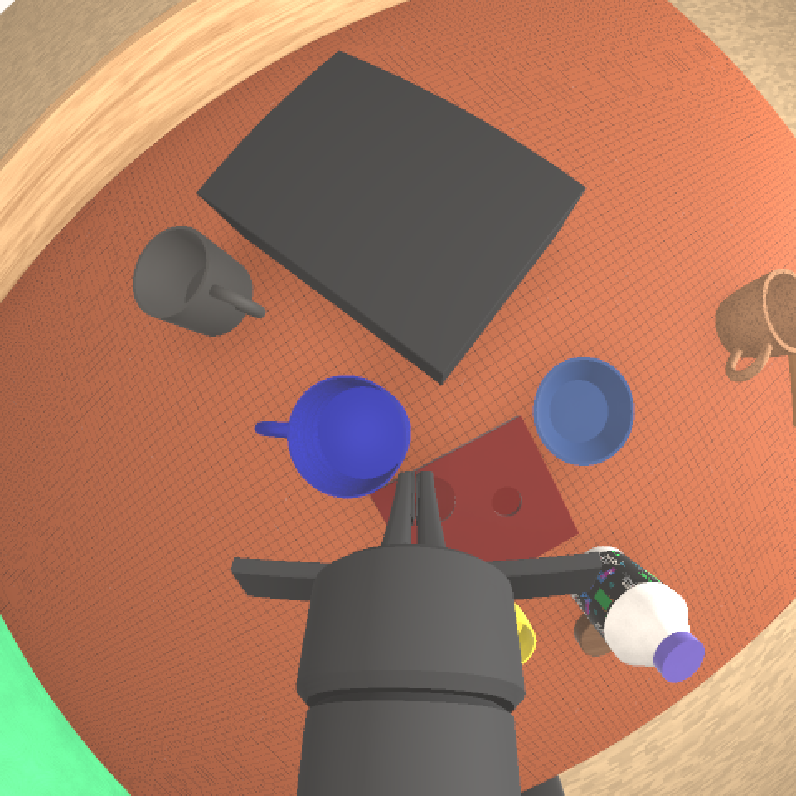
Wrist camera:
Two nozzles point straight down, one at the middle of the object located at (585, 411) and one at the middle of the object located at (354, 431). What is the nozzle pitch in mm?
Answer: 181 millimeters.
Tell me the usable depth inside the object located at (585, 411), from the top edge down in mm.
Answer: 17 millimeters.
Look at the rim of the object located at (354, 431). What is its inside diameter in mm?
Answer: 79 millimeters.
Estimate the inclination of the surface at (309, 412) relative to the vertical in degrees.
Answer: 1 degree.
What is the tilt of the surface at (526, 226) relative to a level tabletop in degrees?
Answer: 0 degrees.
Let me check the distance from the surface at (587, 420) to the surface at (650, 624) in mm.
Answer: 176 millimeters.
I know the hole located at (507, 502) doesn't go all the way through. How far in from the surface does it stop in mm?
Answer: 8 millimeters.
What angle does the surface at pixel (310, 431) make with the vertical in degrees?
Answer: 3 degrees.
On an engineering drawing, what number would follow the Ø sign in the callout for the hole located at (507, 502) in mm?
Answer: 25 millimeters.
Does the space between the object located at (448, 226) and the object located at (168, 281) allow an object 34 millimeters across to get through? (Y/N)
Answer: N.
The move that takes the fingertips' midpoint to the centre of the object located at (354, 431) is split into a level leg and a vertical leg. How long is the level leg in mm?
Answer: 54 millimeters.
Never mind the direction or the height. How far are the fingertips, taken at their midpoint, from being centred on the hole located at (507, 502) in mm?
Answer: 78 millimeters.
